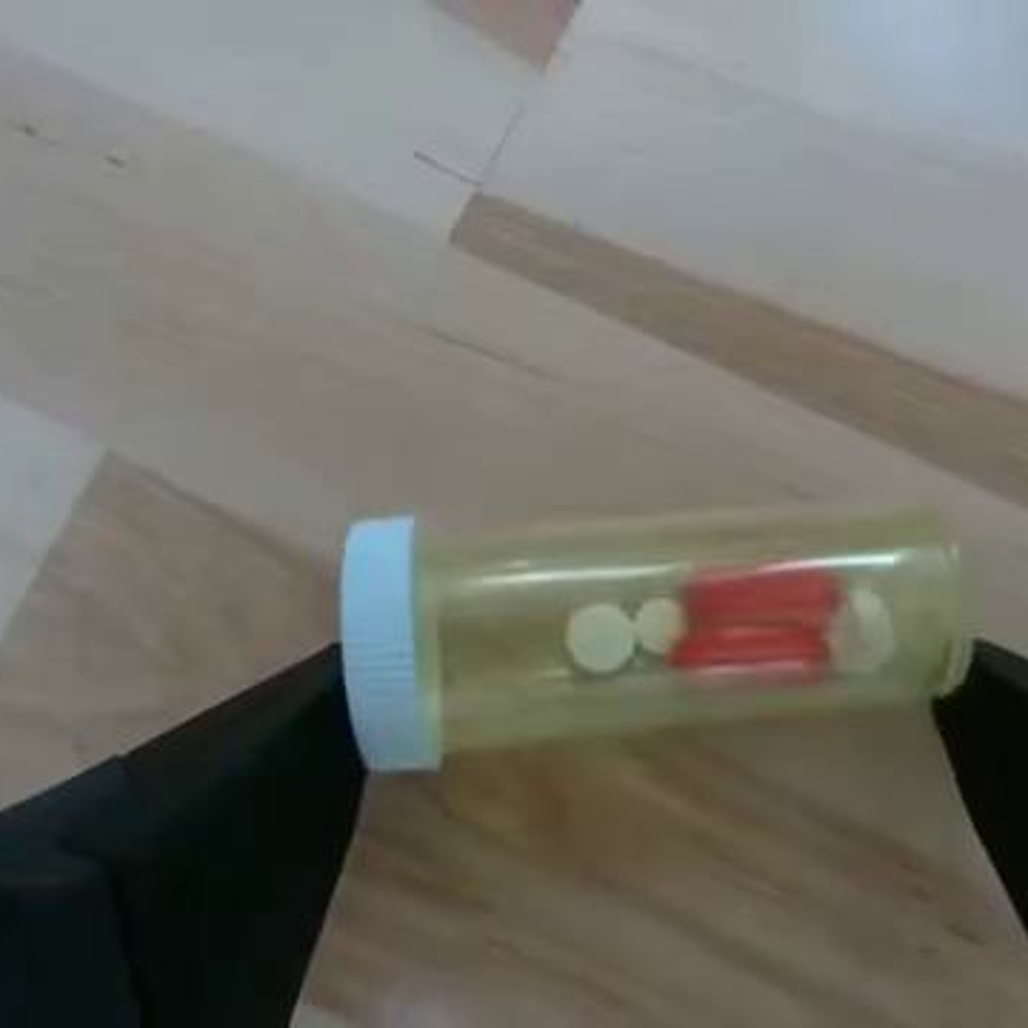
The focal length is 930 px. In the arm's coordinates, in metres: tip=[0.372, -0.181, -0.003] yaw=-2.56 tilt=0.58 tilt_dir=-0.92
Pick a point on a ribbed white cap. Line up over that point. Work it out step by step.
Ribbed white cap: at (392, 718)
Going straight down, the gripper lands at: (667, 684)
Error right in the image ≈ -0.028 m
Error up in the image ≈ -0.004 m
Image right, in the arm's axes = (cos(yaw), sin(yaw)) = (cos(-2.56), sin(-2.56)) = (-0.836, -0.549)
Image up, in the arm's axes = (-sin(yaw), cos(yaw)) = (0.549, -0.836)
Move = error right × image right + error up × image up = -0.028 × (-0.836, -0.549) + (-0.004) × (0.549, -0.836) = (0.021, 0.019) m
Goal = tip + move = (0.372, -0.181) + (0.021, 0.019) = (0.393, -0.162) m
Length of the move = √(0.021² + 0.019²) = 0.028 m
Lined up to begin with (within 0.02 m)? 0.028 ≥ 0.02, so no
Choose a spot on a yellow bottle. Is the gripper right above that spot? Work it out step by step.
Yellow bottle: at (646, 623)
Going straight down, the gripper lands at: (667, 684)
Error right in the image ≈ -0.003 m
Error up in the image ≈ 0.005 m
Image right, in the arm's axes = (cos(yaw), sin(yaw)) = (cos(-2.56), sin(-2.56)) = (-0.836, -0.549)
Image up, in the arm's axes = (-sin(yaw), cos(yaw)) = (0.549, -0.836)
Move = error right × image right + error up × image up = -0.003 × (-0.836, -0.549) + 0.005 × (0.549, -0.836) = (0.005, -0.003) m
Goal = tip + move = (0.372, -0.181) + (0.005, -0.003) = (0.377, -0.184) m
Length of the move = √(0.005² + (-0.003)²) = 0.006 m
Lined up (within 0.02 m)? 0.006 < 0.02, so yes
